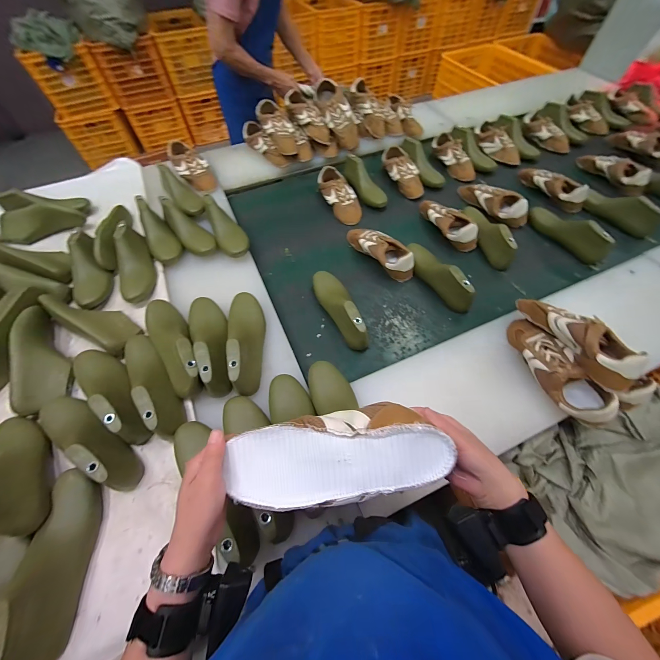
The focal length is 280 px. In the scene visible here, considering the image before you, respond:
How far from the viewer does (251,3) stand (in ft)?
3.47

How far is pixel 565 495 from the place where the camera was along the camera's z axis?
0.60 meters

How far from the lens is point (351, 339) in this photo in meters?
0.68

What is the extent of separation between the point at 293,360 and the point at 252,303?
17.3cm

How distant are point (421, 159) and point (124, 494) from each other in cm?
128.3

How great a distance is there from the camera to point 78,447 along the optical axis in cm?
46.6

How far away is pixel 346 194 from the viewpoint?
960 mm

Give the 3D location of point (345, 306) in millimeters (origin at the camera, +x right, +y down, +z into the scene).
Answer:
(37, -55, 658)

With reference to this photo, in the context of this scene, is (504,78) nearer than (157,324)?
No

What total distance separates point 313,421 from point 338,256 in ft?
2.16

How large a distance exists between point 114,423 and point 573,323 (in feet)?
2.81

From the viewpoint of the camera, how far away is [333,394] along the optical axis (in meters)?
0.55

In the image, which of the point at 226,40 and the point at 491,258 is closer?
the point at 491,258

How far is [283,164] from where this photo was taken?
103.7 centimetres

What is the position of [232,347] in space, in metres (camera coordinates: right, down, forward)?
(-0.191, 0.035, 0.557)

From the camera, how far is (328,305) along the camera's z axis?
747mm

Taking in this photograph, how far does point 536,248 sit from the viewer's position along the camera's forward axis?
2.900ft

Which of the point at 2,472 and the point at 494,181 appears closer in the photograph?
the point at 2,472

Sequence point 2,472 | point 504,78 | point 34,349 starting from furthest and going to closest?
point 504,78 > point 34,349 > point 2,472

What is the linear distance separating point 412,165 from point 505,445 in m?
0.95

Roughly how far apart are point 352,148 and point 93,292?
970 mm

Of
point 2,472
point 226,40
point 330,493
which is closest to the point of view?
point 330,493

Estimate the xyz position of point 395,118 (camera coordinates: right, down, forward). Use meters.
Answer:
(0.264, -0.854, 1.139)
